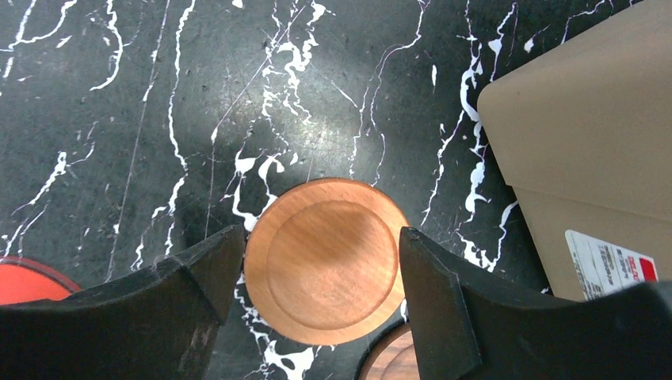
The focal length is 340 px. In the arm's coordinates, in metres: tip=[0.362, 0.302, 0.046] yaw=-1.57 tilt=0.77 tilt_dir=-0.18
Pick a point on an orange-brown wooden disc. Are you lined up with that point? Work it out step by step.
Orange-brown wooden disc: pixel (322, 275)
Going straight down, the gripper lands at: (312, 222)
Offset right in the image ~ 0.005 m
Offset up in the image ~ -0.028 m
Image right, in the arm's axes = (cos(yaw), sin(yaw)) = (cos(-1.57), sin(-1.57)) = (0.001, -1.000)
Image up, in the arm's axes = (-sin(yaw), cos(yaw)) = (1.000, 0.001)
Move = offset right * image right + offset up * image up = 0.005 * (0.001, -1.000) + (-0.028) * (1.000, 0.001) = (-0.028, -0.005) m
Goal = tip + move = (0.362, 0.302) + (-0.028, -0.005) = (0.334, 0.297) m
Length of the move = sqrt((-0.028)**2 + (-0.005)**2) = 0.028 m
Lined up (within 0.02 m)? 0.028 >= 0.02, so no
